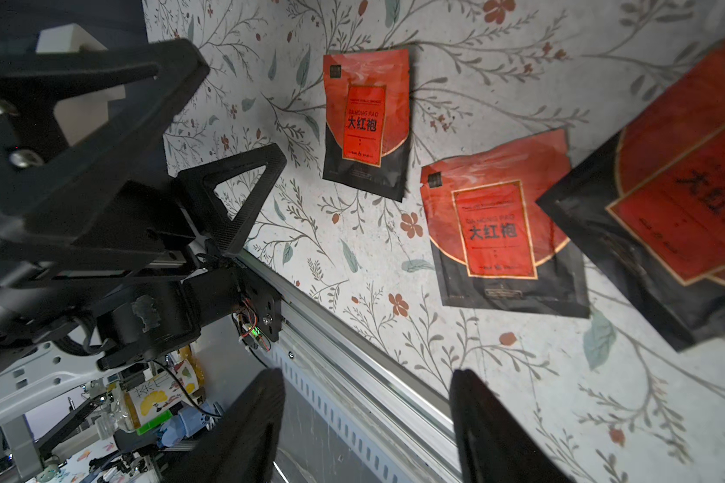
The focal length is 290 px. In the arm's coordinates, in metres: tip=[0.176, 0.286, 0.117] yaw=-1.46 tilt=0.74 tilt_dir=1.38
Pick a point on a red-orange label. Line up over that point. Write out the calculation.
Red-orange label: at (700, 235)
Where the gripper would land: (489, 273)
Error right in the image ≈ 0.076 m
Error up in the image ≈ 0.039 m
Image right, in the arm's axes = (cos(yaw), sin(yaw)) = (cos(-1.46), sin(-1.46)) = (0.111, -0.994)
Image up, in the arm's axes = (-sin(yaw), cos(yaw)) = (0.994, 0.111)
Move = error right × image right + error up × image up = 0.076 × (0.111, -0.994) + 0.039 × (0.994, 0.111) = (0.047, -0.071) m
New position = tip + move = (0.176, 0.286) + (0.047, -0.071) = (0.223, 0.215) m
Length of the move = √(0.047² + (-0.071)²) = 0.085 m
Lined up before moving (within 0.02 m)? 0.085 ≥ 0.02, so no
